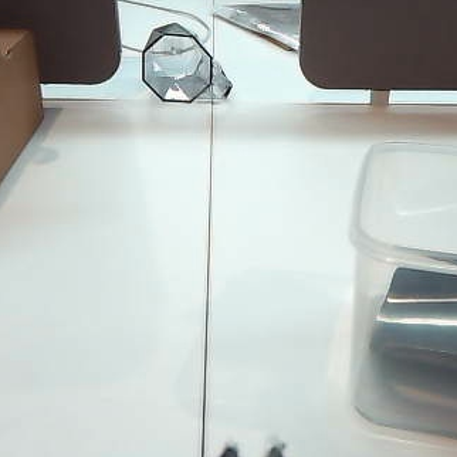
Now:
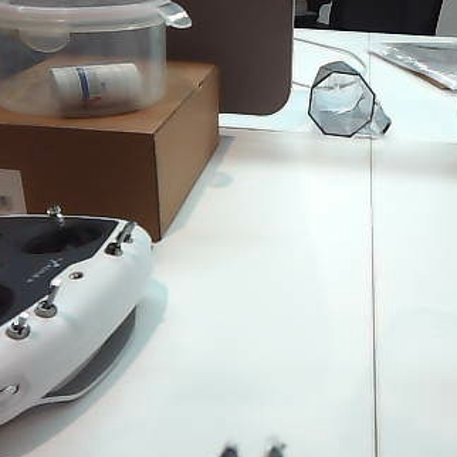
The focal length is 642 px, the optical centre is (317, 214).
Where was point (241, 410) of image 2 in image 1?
[60, 394]
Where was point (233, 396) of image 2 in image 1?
[51, 381]
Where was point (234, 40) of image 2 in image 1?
[50, 3]
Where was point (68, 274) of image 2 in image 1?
out of view
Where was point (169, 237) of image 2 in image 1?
out of view
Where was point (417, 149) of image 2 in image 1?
[260, 111]
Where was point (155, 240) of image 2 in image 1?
out of view
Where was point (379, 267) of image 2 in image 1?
[216, 232]
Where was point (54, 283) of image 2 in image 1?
out of view
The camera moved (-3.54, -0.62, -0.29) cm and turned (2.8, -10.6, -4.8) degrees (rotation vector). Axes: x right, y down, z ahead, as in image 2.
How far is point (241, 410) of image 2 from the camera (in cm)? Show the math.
In image 1: (60, 394)
Lens distortion: small
With the camera's turn undone = (60, 394) rotated by (-2.8, 10.6, 4.8) degrees = (173, 401)
Parallax in x = 173 - 241 = -68 px
Pixels from centre = 173 - 317 = -144 px
Depth = (focal length · move right - pixels from centre · move ahead) / parallax = (642 · (-3.54) - (-144) · (-0.29)) / (-68) = (-2272.68 - 41.76) / (-68) = -2314.44 / (-68) = 34.0 cm
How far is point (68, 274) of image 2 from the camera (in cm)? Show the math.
In image 1: out of view, so can't triangulate
Depth ≈ 34.3 cm
